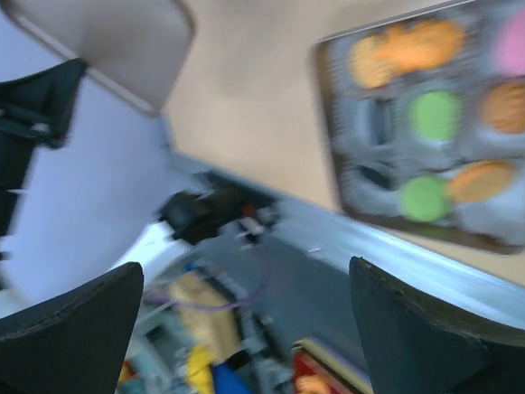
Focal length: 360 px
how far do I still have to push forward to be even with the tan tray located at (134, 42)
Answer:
28.1 centimetres
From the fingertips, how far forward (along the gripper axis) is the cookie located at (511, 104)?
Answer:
14.6 centimetres
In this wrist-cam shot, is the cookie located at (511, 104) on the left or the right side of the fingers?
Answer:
Right
